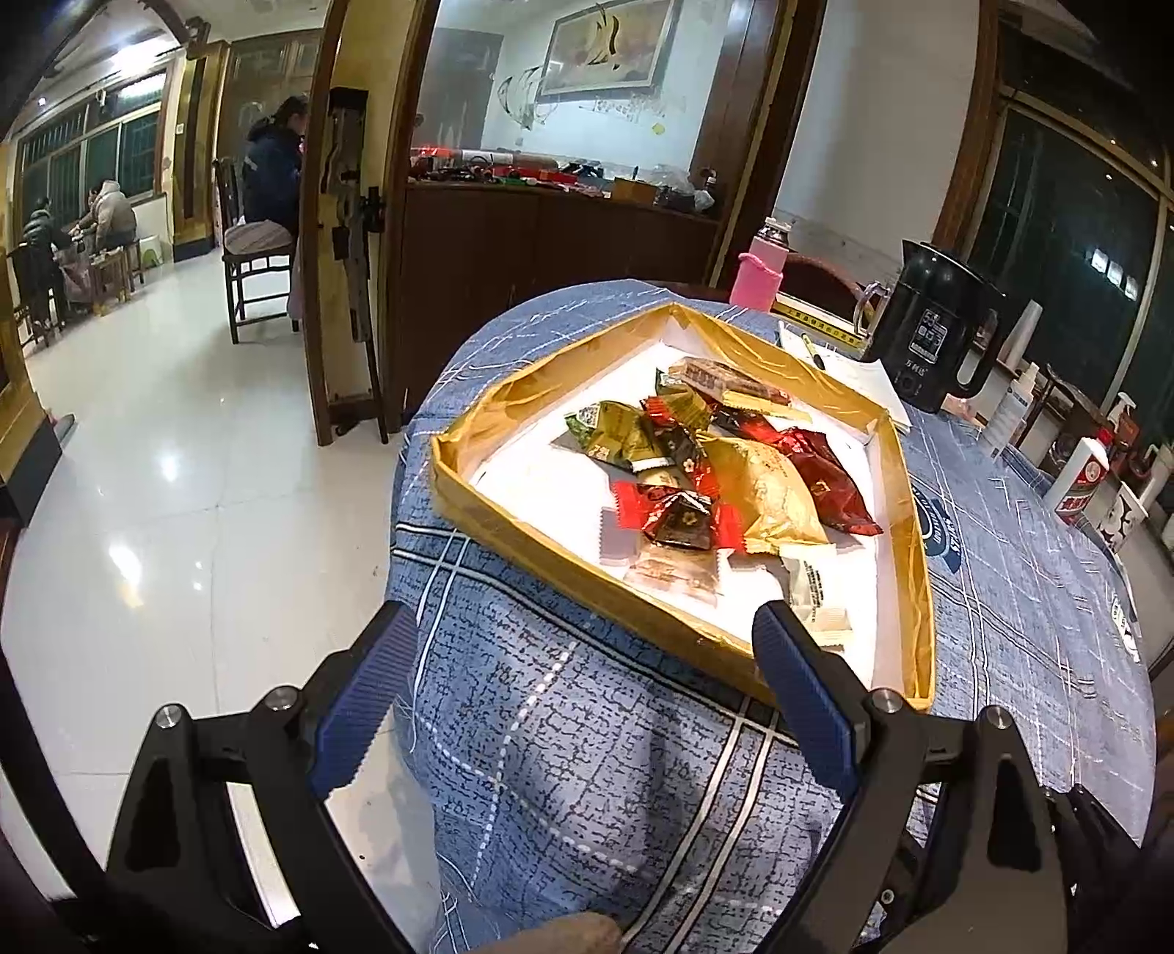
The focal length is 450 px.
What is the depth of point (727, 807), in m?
0.117
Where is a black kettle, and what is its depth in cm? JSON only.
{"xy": [927, 326], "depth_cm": 46.3}
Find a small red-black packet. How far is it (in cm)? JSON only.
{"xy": [670, 514], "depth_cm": 18.4}
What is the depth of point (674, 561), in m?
0.187
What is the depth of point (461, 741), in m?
0.141
